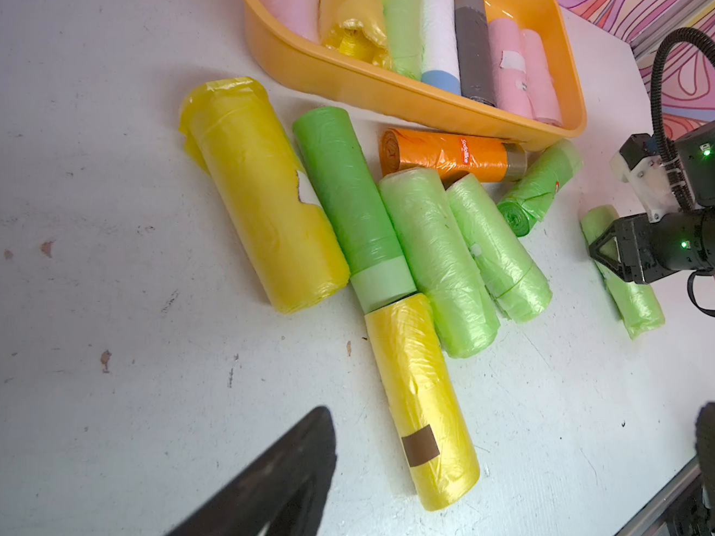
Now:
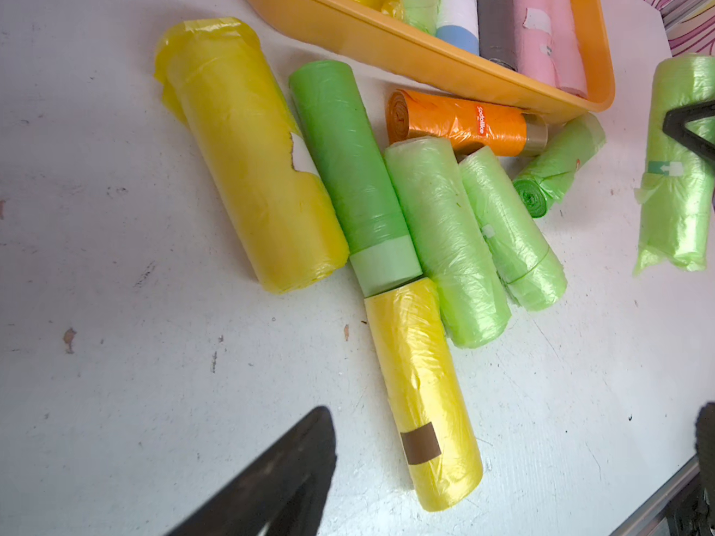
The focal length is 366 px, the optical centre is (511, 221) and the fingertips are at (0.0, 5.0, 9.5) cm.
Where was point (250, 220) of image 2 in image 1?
[263, 248]
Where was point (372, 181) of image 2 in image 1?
[369, 209]
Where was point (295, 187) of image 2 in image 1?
[301, 217]
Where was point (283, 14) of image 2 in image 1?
[287, 71]
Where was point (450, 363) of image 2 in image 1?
[445, 370]
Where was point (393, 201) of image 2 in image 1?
[388, 226]
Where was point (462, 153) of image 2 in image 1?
[449, 181]
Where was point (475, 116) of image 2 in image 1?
[459, 147]
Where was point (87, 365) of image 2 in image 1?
[121, 383]
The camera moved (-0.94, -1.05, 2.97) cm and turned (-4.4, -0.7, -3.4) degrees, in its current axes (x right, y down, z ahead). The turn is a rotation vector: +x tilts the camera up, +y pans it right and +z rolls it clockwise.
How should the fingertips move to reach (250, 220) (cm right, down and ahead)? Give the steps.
Same point in image 1: (263, 248)
Lens distortion: small
Without the rotation = (263, 248) rotated by (4.4, 0.7, 3.4) degrees = (269, 205)
Shift in x = 269 - 250 = 19 px
Pixels from centre = 269 - 511 = -242 px
Depth = (focal length * move right - pixels from centre * move ahead) / shift = (366 * (-0.94) - (-242) * 2.97) / 19 = (-344.04 - (-718.74)) / 19 = 374.7 / 19 = 19.7 cm
Right of the camera = (x - centre x) * depth / focal length = (250 - 511) * 19.7 / 366 = -14.0 cm
Down from the camera = (y - centre y) * depth / focal length = (220 - 221) * 19.7 / 366 = -0.1 cm
Offset = (right, down, depth) - fingertips = (-14.0, -0.1, 19.7) - (0.0, 5.0, 9.5) = (-14.0, -5.1, 10.2) cm
Between the fingers? no
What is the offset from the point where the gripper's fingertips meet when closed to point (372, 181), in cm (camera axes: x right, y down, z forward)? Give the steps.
Same point in image 1: (369, 209)
Lens distortion: small
Without the rotation = (369, 209) rotated by (4.4, 0.7, 3.4) degrees = (375, 173)
Shift in y = 173 - 181 = -8 px, too small to triangulate
Depth: about 24.0 cm
Right of the camera: about -9.1 cm
Down from the camera: about -2.4 cm
Offset = (right, down, depth) - fingertips = (-9.1, -2.4, 24.0) - (0.0, 5.0, 9.5) = (-9.1, -7.4, 14.5) cm
Between the fingers? no
